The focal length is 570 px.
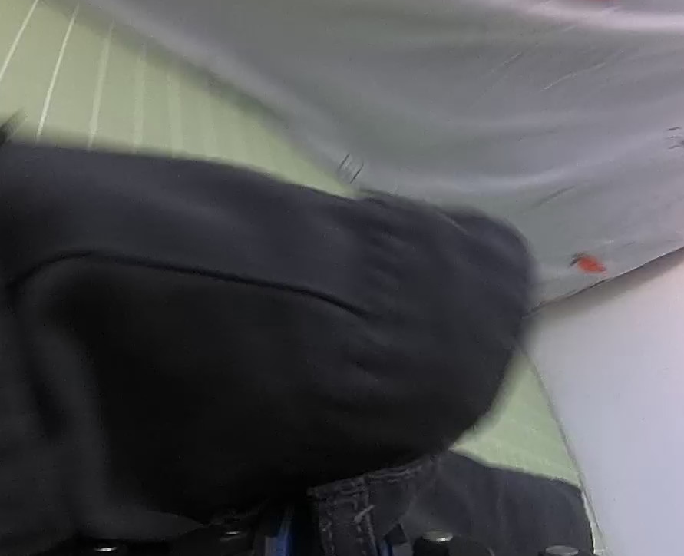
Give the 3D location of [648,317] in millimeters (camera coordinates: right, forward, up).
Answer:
(536, 903, -53)

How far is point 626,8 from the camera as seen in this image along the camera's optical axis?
54.4cm

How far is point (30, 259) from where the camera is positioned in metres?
0.08

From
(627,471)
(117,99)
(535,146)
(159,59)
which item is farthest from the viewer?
(627,471)

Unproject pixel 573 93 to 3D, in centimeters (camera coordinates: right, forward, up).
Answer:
(27.8, 63.7, 23.3)

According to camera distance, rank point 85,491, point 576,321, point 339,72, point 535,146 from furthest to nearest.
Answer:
point 576,321 → point 535,146 → point 339,72 → point 85,491

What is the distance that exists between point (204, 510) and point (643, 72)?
0.73m

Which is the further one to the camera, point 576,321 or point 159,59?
point 576,321

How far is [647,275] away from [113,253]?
1032 mm

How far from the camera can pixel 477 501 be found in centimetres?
41.8

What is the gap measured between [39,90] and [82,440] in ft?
1.07

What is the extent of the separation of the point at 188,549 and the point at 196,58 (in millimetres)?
520

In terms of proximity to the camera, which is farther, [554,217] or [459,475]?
[554,217]

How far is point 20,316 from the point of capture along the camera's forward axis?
78mm

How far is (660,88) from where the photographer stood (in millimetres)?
639

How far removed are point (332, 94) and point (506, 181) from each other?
266 mm

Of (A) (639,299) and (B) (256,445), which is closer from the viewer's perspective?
(B) (256,445)

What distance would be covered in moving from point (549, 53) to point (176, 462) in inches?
25.05

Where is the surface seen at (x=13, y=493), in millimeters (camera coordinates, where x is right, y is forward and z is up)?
(-53, 77, -33)

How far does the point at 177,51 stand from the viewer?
19.90 inches

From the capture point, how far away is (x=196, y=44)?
515 mm

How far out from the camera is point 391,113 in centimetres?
63.4

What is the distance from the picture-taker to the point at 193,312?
0.276ft
